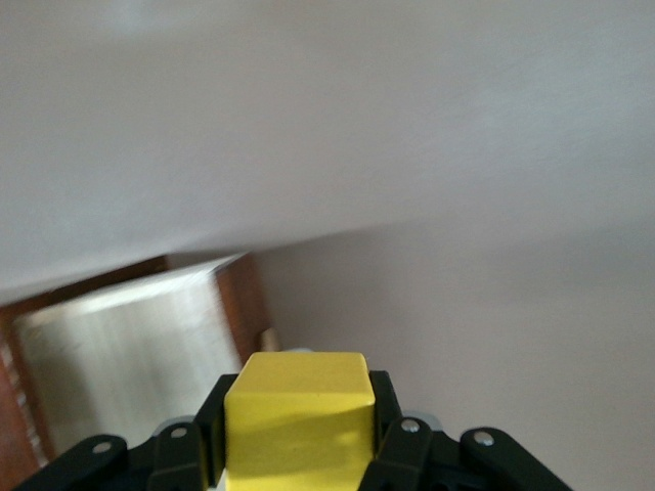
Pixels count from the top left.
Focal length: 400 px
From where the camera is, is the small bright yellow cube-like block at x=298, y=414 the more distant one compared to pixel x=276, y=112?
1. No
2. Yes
1.
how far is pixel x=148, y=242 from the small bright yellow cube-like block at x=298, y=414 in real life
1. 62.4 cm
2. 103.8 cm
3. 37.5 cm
3.
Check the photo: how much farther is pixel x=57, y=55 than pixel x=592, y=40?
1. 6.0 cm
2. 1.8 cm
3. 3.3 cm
1.
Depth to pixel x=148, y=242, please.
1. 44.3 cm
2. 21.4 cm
1.
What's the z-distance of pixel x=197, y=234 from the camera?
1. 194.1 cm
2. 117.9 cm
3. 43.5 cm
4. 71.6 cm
3.
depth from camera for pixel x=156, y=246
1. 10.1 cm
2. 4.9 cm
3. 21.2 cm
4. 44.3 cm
4.
